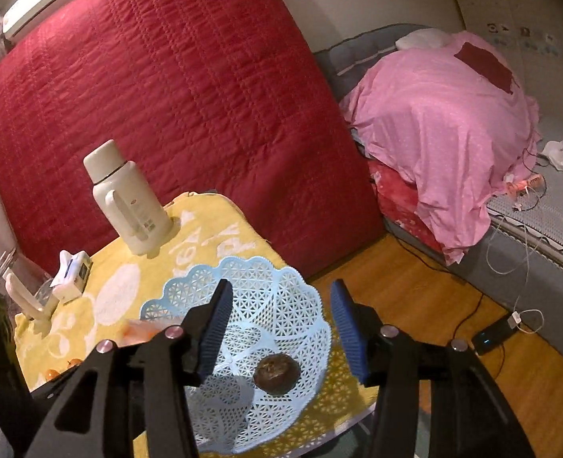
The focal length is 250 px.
I want to know how far the wooden floor at pixel (421,301) is from the camera. (Unit: mm) A rough figure will do.
909
depth from camera for the red quilt at pixel (162,103)
(Unit: mm) A rough figure will do.
836
Judging by depth only, is the spot at pixel (327,95) nearer to the viewer than the pink cover at pixel (441,130)?
No
How much distance lies between the dark brown round fruit at pixel (276,373) and the red quilt at pixel (162,103), point to point (mm)? A rough figure will do.
1042
Estimate how far the wooden floor at pixel (421,301) lies from the pink cover at pixel (441,130) in the physical scene. (Unit: mm) A rough figure will do.
706
How far is the dark brown round fruit at pixel (276,373) from me, looking through this camera (mm)? A rough figure will do.
185
